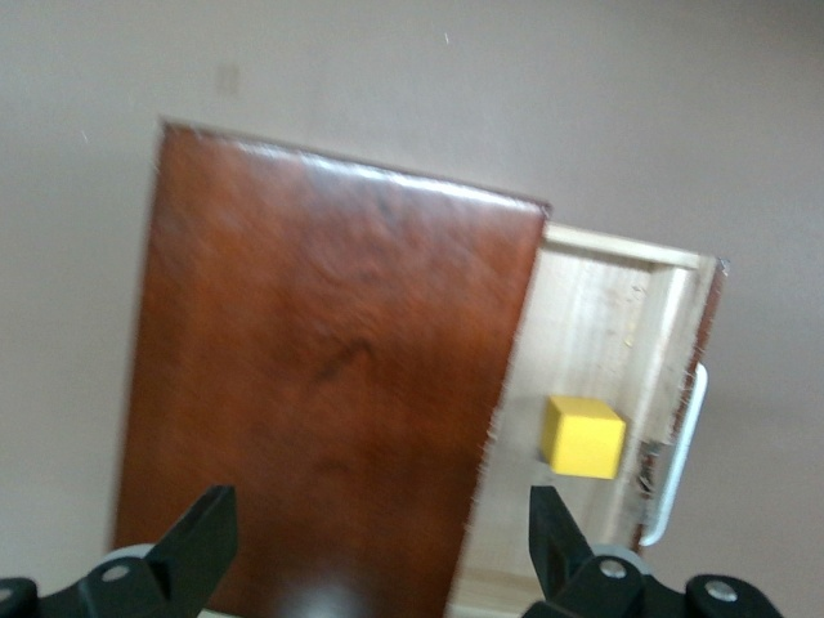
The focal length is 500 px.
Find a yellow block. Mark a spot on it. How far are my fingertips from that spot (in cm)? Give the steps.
Where the fingertips would meet: at (384, 503), depth: about 16.4 cm
Yellow block: at (582, 440), depth: about 37.9 cm
Forward = object depth - fingertip depth = 37.9 - 16.4 = 21.5 cm
Right of the fingertips: about 13.7 cm
Down from the fingertips: about 3.4 cm
Distance = sqrt(forward^2 + right^2 + down^2) = sqrt(21.5^2 + 13.7^2 + 3.4^2) = 25.7 cm
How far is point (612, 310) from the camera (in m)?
0.413
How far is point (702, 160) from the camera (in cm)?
50.7
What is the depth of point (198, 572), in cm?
12.6
